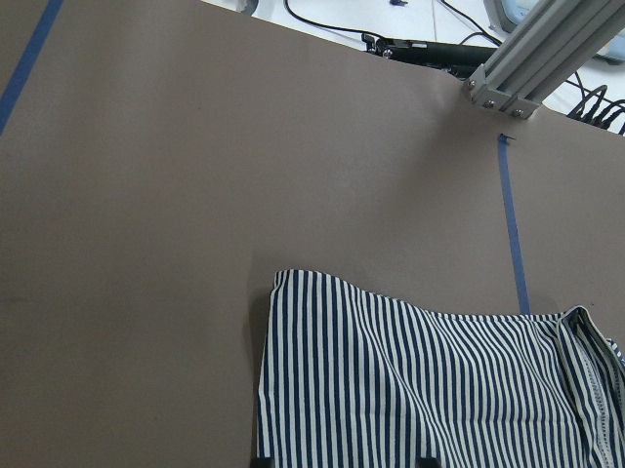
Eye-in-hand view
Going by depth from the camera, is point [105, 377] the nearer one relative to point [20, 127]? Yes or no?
Yes
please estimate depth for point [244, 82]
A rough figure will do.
~374mm
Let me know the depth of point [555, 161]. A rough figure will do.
~455mm
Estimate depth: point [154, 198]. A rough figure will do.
~308mm
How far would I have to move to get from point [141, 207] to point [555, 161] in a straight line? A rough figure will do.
~392mm
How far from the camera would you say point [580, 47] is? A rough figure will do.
~385mm
